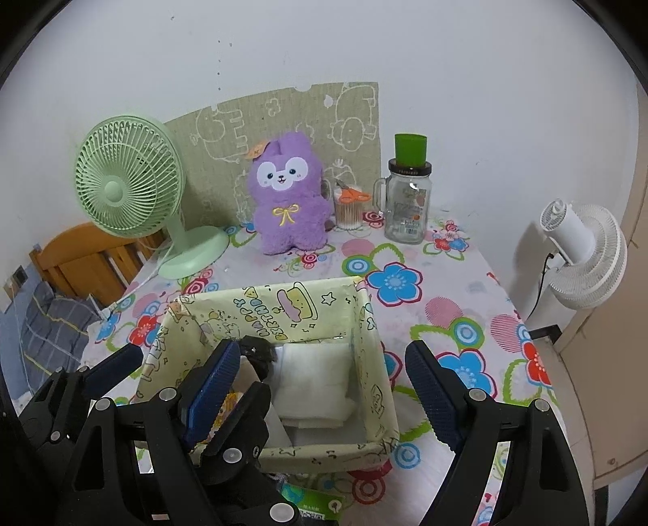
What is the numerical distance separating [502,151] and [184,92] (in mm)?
707

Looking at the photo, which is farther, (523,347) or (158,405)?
(523,347)

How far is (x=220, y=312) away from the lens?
0.24 m

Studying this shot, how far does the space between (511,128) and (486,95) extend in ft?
0.33

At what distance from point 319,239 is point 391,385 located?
27.3cm

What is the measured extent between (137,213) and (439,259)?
492 mm

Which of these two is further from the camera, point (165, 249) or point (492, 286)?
point (165, 249)

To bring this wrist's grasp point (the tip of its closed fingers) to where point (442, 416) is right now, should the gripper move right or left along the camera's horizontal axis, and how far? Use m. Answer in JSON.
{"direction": "right", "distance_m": 0.041}

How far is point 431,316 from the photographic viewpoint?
0.978 feet

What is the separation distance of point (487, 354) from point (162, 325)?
14.04 inches

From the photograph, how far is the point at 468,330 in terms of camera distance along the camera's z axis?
27.2 cm

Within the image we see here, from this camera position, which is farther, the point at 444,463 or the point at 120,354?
the point at 444,463

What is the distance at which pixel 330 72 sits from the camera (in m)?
0.34

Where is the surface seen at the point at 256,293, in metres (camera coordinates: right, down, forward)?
(-0.062, 0.016, 0.230)

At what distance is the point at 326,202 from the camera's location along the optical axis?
42.7 centimetres

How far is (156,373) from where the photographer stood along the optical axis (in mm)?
171

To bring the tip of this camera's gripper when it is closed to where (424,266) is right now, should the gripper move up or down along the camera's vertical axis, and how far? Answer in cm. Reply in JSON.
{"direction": "up", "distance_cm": 5.3}

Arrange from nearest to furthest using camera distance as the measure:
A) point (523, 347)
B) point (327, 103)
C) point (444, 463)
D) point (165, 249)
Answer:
point (444, 463), point (523, 347), point (327, 103), point (165, 249)

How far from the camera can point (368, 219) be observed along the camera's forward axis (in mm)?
505

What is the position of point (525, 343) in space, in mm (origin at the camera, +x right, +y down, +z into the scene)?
(265, 87, 237)

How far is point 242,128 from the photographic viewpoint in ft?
1.36

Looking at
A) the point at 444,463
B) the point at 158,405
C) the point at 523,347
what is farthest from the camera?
the point at 523,347

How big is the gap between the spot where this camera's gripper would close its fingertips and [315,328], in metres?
0.13

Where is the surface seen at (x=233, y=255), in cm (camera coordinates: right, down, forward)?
(-17.1, -4.1, 45.7)

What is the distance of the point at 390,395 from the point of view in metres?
0.14

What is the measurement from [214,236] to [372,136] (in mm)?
382

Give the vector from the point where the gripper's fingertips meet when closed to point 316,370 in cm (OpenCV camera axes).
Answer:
(-0.6, 5.3, 9.7)
